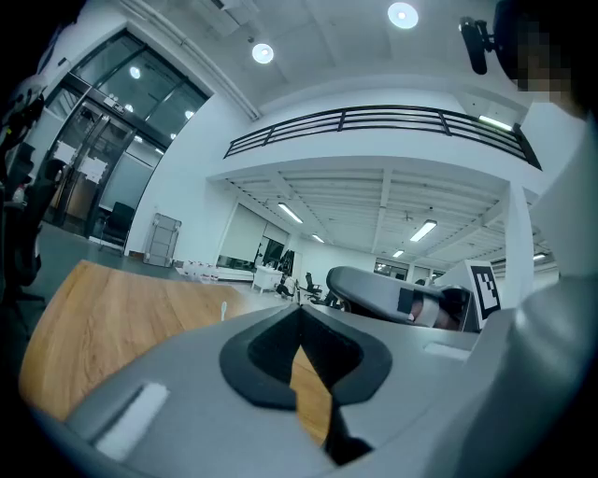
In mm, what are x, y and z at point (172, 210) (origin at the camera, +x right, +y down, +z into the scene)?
(-2917, -591, 2617)

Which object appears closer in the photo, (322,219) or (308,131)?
(308,131)

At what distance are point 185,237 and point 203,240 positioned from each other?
0.501 meters

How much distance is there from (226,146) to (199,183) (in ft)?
4.392

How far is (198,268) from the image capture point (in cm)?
321.9

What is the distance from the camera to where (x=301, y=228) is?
18.566ft

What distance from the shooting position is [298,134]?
7.136 ft

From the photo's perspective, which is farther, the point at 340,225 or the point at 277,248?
the point at 277,248

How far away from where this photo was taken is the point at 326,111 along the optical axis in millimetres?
2029

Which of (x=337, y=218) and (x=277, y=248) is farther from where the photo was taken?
(x=277, y=248)

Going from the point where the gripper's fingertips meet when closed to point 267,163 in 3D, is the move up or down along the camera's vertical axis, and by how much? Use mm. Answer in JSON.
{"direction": "up", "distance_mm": 1193}

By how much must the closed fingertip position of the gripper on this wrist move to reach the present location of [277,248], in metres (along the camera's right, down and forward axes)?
(-0.859, 0.515, 5.952)

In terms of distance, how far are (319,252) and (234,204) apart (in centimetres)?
377.4

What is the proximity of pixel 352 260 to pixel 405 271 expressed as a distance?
2163 millimetres

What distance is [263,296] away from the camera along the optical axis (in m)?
4.107

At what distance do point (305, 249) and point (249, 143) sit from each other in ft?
14.689

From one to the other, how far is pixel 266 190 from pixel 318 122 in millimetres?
2129

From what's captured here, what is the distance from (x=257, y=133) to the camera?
290.3 centimetres

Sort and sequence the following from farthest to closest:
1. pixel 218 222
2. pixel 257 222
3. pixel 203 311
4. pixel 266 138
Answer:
1. pixel 257 222
2. pixel 218 222
3. pixel 266 138
4. pixel 203 311

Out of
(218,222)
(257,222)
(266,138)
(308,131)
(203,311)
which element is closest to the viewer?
(203,311)

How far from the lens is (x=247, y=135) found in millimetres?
3080

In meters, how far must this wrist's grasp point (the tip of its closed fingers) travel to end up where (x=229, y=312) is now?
0.742

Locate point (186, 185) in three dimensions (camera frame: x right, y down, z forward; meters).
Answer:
(-2.684, -1.224, 2.773)

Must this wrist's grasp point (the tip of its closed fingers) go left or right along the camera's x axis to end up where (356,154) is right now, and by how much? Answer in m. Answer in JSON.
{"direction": "right", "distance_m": 0.658}

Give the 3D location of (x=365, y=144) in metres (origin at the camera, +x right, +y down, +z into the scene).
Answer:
(0.793, -1.067, 1.370)

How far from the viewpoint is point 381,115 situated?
1529 mm

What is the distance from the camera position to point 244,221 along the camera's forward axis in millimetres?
4672
